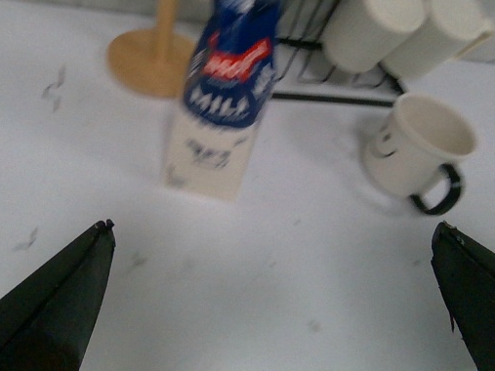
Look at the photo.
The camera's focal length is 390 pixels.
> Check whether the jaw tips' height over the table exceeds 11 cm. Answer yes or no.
yes
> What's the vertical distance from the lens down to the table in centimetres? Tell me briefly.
The camera is 31.9 cm above the table.
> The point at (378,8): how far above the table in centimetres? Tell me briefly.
The point at (378,8) is 15.0 cm above the table.
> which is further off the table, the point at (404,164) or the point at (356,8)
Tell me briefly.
The one that's higher is the point at (356,8).
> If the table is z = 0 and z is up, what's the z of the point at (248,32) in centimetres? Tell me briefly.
Measured up from the table, the point at (248,32) is at 17.8 cm.
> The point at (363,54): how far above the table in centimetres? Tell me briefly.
The point at (363,54) is 9.2 cm above the table.
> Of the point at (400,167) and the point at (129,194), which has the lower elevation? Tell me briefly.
The one that's lower is the point at (129,194).
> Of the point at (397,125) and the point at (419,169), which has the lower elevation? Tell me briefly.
Of the point at (397,125) and the point at (419,169), the point at (419,169) is lower.
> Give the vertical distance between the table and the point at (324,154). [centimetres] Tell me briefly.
Measured up from the table, the point at (324,154) is at 0.0 cm.
